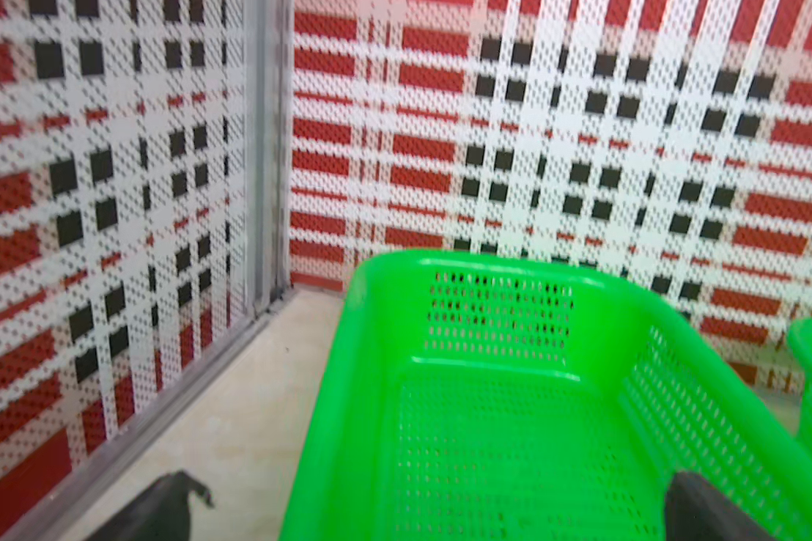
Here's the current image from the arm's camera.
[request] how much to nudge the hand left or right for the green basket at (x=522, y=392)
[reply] right 0.086 metres
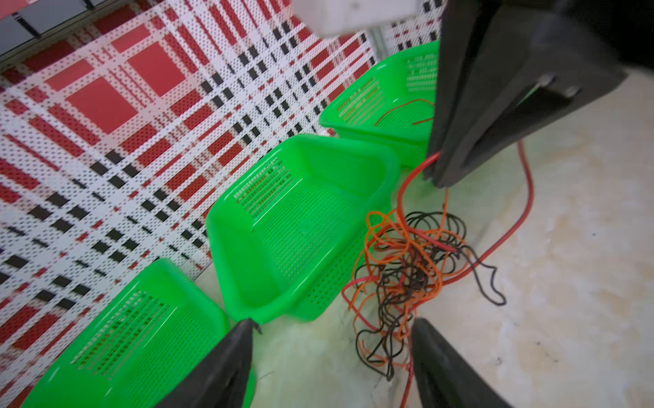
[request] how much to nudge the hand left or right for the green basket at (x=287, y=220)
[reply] left 0.091 metres
